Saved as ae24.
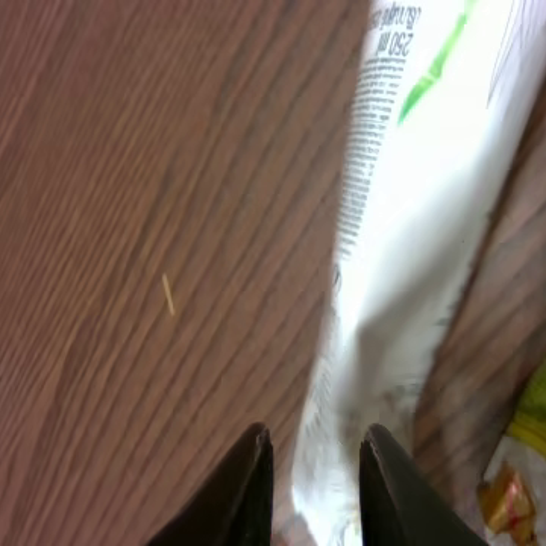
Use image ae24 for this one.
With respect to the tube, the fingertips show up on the left side of the frame.
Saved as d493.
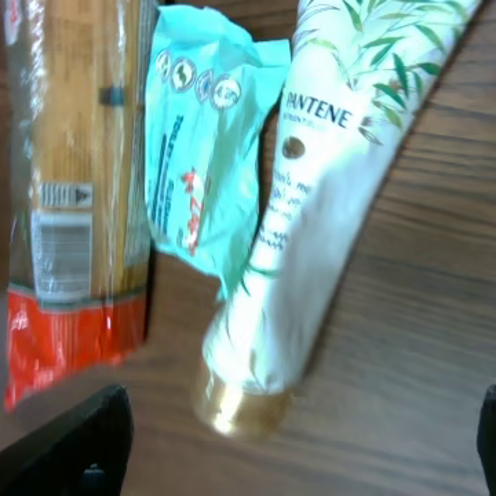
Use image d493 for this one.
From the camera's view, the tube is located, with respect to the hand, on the right.
